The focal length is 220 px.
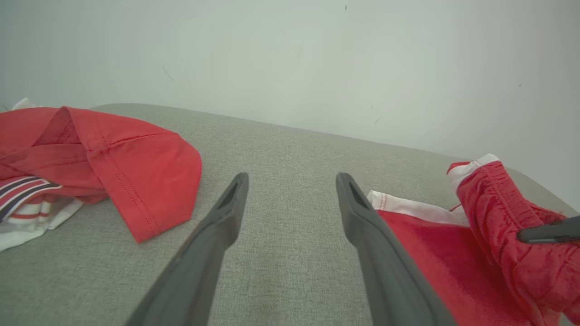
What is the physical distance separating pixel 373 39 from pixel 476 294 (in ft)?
1.71

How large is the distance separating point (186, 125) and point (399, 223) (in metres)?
0.34

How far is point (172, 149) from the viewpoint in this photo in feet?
0.73

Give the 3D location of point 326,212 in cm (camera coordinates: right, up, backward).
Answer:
(4.4, -6.1, -24.8)

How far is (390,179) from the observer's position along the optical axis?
0.33m

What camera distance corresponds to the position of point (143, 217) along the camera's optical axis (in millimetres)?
182

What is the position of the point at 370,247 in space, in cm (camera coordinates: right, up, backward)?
(2.6, -2.8, -6.8)

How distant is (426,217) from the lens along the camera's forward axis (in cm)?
26.1

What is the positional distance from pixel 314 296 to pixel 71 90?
745mm

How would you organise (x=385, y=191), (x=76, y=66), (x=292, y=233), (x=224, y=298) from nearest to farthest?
1. (x=224, y=298)
2. (x=292, y=233)
3. (x=385, y=191)
4. (x=76, y=66)

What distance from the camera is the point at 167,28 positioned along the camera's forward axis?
490 mm

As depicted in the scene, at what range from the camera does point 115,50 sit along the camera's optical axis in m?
0.51

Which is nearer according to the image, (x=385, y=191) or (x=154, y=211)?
(x=154, y=211)

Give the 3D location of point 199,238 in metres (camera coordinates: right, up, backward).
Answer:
(-0.028, -0.026, -0.071)

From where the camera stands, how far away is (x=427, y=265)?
21.4 centimetres

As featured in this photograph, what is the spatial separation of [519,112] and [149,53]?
40.83 inches

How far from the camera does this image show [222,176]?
264 millimetres

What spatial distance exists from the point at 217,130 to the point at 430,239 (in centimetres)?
32.8

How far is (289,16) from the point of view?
1.598 ft

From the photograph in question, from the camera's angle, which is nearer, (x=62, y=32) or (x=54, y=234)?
(x=54, y=234)

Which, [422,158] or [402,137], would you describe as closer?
[422,158]

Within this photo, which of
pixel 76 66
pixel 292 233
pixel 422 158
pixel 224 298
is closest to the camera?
pixel 224 298

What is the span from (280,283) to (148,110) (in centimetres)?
39.8
